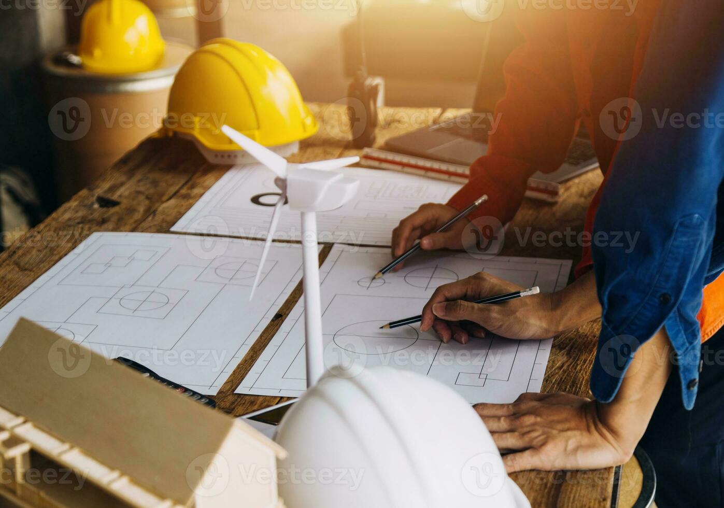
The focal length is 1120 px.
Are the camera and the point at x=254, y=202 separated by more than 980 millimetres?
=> yes
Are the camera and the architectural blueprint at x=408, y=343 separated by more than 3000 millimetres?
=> no
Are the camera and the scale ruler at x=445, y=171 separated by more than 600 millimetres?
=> yes
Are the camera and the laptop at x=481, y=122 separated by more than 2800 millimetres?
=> no
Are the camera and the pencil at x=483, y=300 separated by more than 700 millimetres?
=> yes
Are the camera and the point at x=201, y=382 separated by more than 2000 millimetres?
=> no
